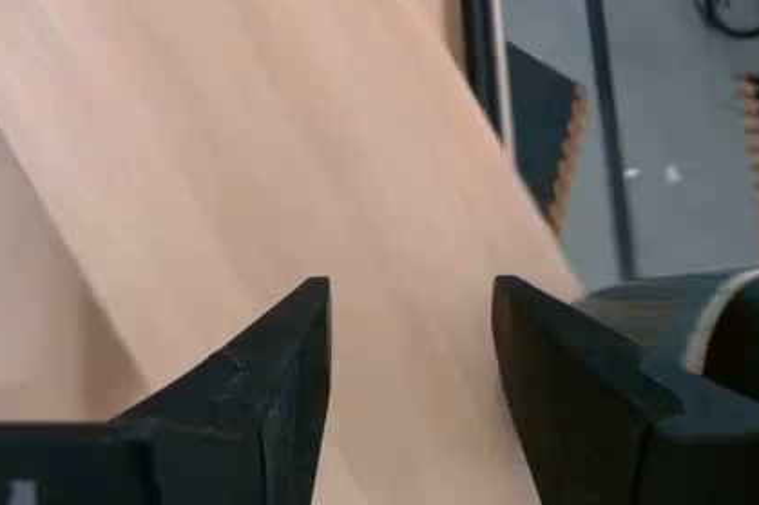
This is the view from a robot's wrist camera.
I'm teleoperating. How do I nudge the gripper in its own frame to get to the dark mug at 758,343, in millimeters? 139 millimeters to the right / 73 millimeters down / 91 millimeters forward.
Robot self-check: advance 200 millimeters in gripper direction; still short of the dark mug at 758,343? No.
